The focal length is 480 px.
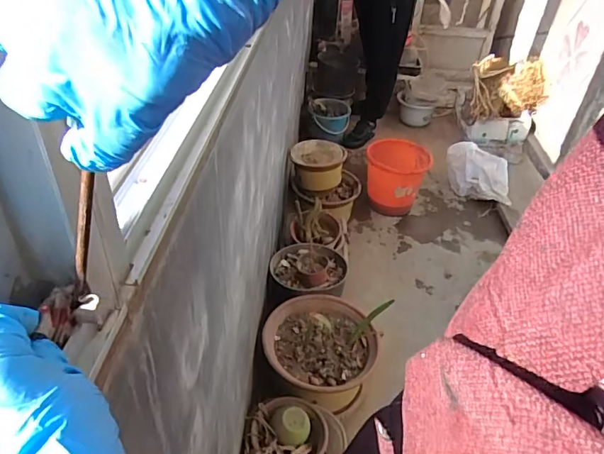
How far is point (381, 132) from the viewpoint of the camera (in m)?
2.51

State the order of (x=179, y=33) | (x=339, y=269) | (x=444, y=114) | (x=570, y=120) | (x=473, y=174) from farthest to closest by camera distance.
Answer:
(x=444, y=114) > (x=570, y=120) > (x=473, y=174) > (x=339, y=269) > (x=179, y=33)

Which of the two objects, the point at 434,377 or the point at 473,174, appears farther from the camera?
the point at 473,174

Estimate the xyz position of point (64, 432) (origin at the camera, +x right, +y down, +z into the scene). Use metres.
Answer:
(-0.081, 0.070, 0.163)

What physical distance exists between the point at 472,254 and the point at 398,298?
41.4 cm

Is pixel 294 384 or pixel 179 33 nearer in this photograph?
pixel 179 33

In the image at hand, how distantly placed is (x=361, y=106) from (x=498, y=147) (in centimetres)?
75.3

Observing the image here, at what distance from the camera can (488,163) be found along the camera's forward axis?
7.342 feet

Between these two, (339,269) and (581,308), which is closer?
(581,308)

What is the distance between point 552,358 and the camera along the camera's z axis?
15.9 centimetres

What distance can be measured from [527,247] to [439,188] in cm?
213.0

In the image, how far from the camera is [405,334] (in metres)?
1.52

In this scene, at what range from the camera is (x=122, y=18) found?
12.7 centimetres

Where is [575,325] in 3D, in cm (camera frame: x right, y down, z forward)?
(8.9, 3.2, 15.4)

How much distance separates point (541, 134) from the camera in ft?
8.08

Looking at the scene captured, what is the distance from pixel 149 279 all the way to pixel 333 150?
5.024 feet

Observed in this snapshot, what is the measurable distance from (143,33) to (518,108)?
267.0 centimetres

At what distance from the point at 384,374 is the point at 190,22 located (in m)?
1.46

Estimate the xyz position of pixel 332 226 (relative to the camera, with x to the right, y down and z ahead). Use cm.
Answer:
(10.7, -0.1, 165.3)

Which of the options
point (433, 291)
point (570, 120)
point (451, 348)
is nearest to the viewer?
point (451, 348)

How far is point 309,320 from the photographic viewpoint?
4.290 ft

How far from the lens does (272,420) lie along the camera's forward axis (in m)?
1.15

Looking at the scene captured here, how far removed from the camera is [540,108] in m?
2.39
